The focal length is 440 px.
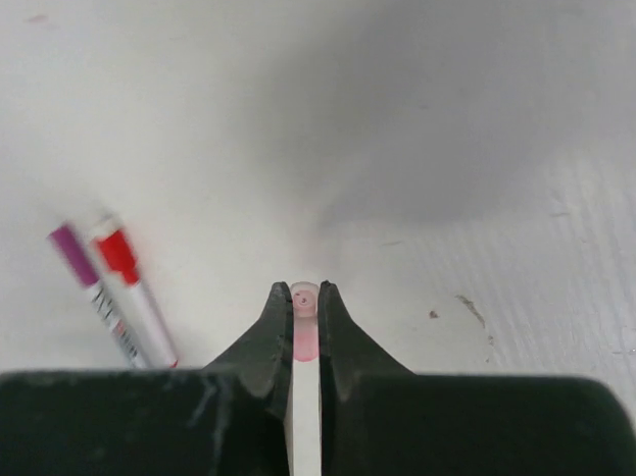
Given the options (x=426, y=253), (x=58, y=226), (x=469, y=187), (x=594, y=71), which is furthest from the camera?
(x=58, y=226)

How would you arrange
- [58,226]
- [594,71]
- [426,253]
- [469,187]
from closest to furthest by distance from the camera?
[594,71] → [469,187] → [426,253] → [58,226]

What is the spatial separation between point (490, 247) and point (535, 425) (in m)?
0.132

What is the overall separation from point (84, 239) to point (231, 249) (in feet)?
0.368

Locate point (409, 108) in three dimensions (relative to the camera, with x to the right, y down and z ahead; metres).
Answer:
(0.030, -0.042, 0.142)

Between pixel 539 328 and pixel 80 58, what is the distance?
220 mm

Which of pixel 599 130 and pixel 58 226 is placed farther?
pixel 58 226

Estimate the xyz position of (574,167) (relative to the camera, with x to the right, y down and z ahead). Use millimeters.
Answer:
(76, -21, 131)

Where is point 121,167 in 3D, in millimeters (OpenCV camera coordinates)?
(-97, -35, 217)

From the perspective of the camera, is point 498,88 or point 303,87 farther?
point 303,87

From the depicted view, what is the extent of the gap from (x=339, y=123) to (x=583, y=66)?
7.4cm

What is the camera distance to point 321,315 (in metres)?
0.113

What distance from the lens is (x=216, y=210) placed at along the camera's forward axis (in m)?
0.204

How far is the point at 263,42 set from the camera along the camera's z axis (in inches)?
5.96

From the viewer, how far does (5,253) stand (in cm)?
32.1

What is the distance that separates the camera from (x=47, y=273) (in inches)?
12.14

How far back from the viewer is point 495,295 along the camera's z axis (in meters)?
0.165

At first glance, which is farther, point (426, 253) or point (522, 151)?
point (426, 253)

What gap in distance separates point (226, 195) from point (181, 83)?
0.050 meters

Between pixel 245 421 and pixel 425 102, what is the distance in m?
0.121

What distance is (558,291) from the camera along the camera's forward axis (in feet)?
0.504

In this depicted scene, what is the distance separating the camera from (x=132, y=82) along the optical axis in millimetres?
185

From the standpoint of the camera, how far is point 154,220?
227 mm
